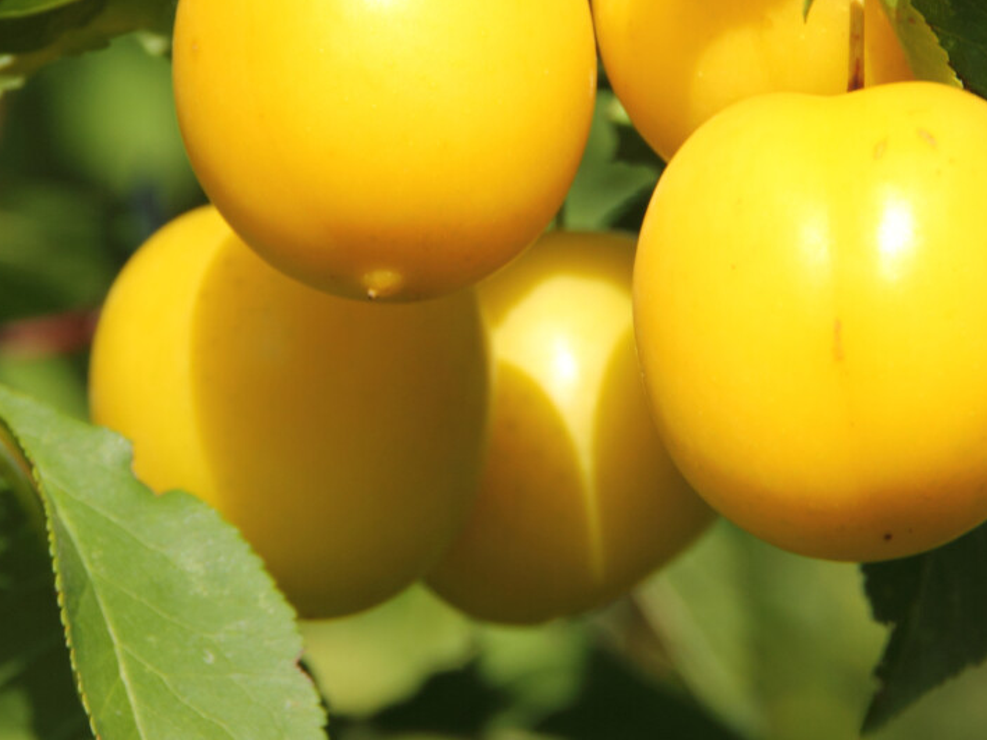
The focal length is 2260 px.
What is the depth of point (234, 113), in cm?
16.0
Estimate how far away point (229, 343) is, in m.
0.19
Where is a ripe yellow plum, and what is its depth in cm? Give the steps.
Location: (863, 317)
Endpoints: (842, 559), (880, 87)
Size in the image = √((880 - 842)² + (559 - 87)²) = 474 px
Real size ≈ 3.1 cm
Distance from the camera = focal length · real size / size in the image = 2260 · 3.1 / 474 = 14.8 cm
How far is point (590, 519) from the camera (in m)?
0.21
